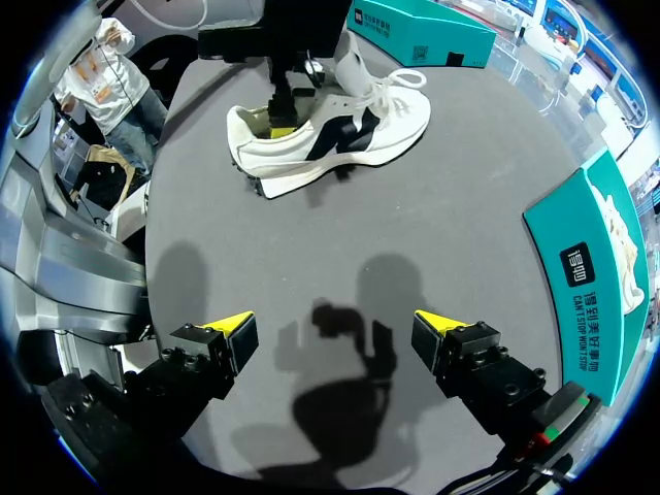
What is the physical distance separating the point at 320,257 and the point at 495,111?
0.47 m

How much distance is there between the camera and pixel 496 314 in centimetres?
21.2

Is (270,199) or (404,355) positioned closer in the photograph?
(404,355)

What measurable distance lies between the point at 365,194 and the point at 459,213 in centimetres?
13.0

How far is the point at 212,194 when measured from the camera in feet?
0.99

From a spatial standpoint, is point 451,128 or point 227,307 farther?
point 451,128

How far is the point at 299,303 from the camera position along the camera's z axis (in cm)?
24.3

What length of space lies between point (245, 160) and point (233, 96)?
317 mm

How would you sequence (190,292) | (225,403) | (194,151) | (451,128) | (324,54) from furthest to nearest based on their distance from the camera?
(194,151), (451,128), (190,292), (225,403), (324,54)

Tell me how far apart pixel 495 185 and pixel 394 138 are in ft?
0.58

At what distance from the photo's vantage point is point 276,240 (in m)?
0.27

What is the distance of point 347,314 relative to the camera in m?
0.23

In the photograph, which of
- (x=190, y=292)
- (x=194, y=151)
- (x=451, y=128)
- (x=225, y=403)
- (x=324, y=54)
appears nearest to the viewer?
(x=324, y=54)

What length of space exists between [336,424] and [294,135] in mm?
335

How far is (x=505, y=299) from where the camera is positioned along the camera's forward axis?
21.6 centimetres

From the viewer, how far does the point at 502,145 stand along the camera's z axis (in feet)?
0.94

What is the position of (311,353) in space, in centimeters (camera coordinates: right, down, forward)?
(-2.6, 13.2, 22.3)

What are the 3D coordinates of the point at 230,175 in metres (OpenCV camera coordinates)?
(-0.166, -0.098, 0.309)

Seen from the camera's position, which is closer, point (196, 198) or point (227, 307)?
point (227, 307)

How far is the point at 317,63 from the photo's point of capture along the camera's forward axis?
13.0cm

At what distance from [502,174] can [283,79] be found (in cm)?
34.2

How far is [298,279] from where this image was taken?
25.2 cm

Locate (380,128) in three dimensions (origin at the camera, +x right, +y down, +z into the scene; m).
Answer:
(0.057, -0.139, 0.249)
